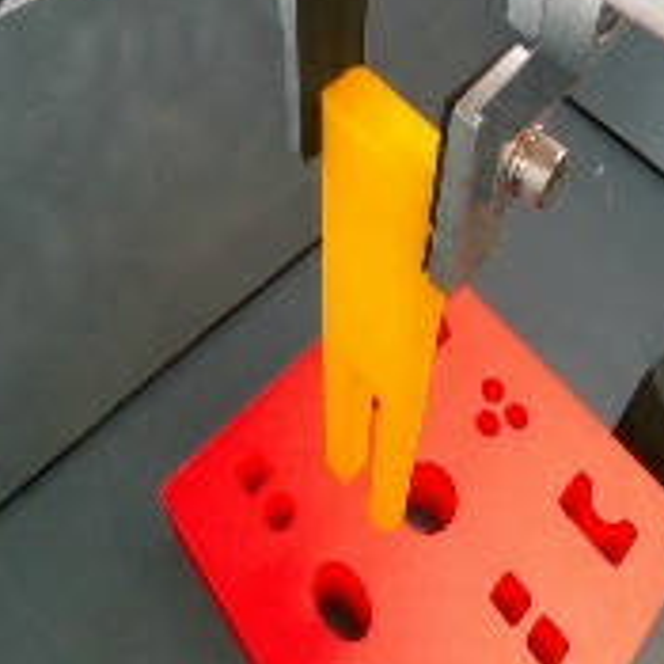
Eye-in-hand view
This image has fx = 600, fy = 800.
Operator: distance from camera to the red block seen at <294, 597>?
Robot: roughly 32.9 cm
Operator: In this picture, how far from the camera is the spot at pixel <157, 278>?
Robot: roughly 43.4 cm
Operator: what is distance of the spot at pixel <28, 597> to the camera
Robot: roughly 37.8 cm
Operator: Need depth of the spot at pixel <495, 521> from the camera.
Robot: roughly 34.9 cm
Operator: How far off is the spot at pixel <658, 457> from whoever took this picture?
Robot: roughly 39.4 cm
